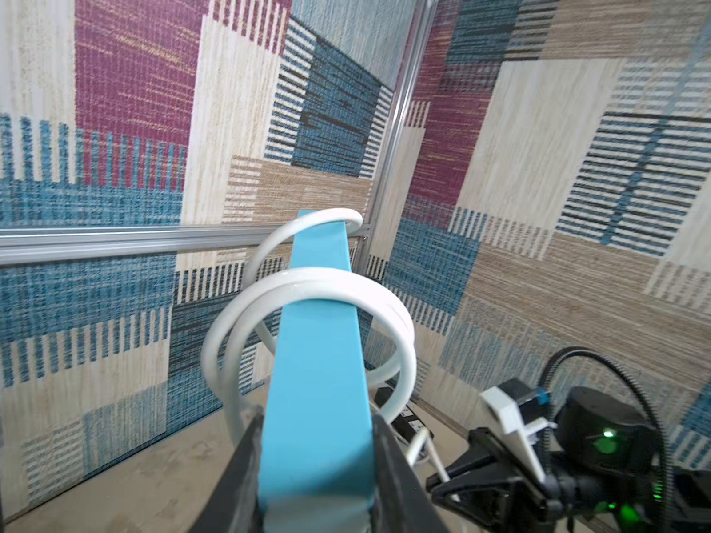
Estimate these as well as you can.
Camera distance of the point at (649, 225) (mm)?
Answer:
It's roughly 610 mm from the lens.
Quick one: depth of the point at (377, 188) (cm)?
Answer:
I'd say 86.4 cm.
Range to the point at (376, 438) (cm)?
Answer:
Estimated at 8.4 cm.
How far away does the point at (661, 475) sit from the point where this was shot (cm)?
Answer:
35.3 cm from the camera.
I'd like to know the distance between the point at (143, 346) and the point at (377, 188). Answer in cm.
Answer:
Close to 66.5 cm.
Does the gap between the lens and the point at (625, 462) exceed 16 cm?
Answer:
yep
